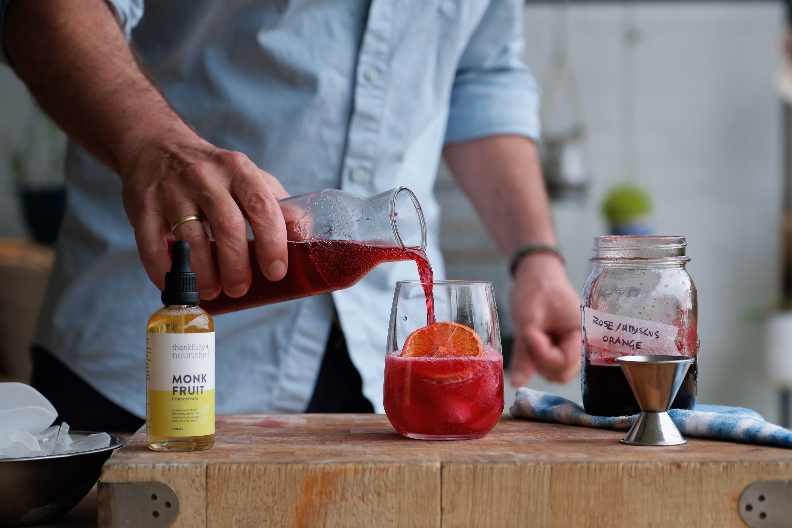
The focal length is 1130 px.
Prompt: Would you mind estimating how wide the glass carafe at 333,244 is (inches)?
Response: 2.8 inches

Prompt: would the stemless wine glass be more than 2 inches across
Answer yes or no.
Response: yes

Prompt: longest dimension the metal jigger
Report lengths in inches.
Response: 2.4 inches

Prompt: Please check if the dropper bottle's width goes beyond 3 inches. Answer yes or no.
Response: no

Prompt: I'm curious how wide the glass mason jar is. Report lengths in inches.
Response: 3.3 inches

